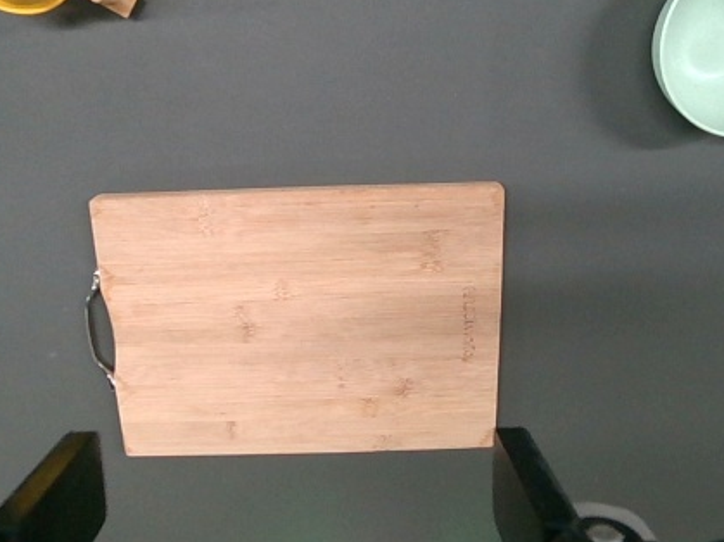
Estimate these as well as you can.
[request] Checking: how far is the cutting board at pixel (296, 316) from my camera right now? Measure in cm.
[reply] The cutting board at pixel (296, 316) lies at roughly 56.1cm from the camera.
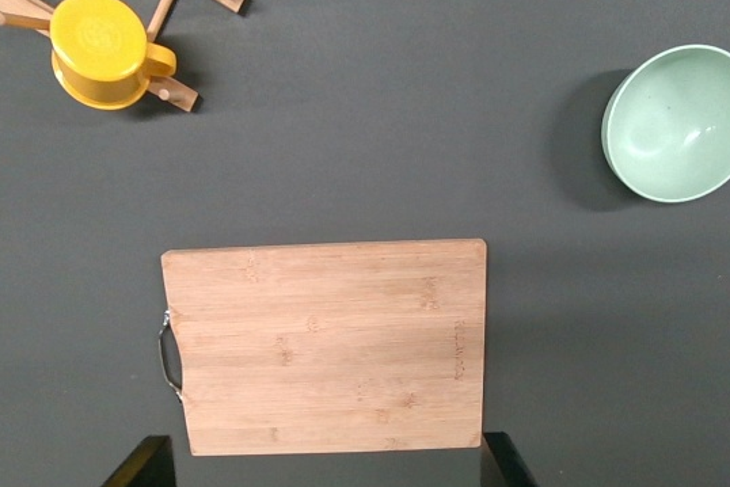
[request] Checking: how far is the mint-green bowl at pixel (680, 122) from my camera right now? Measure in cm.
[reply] The mint-green bowl at pixel (680, 122) lies at roughly 50.1cm from the camera.
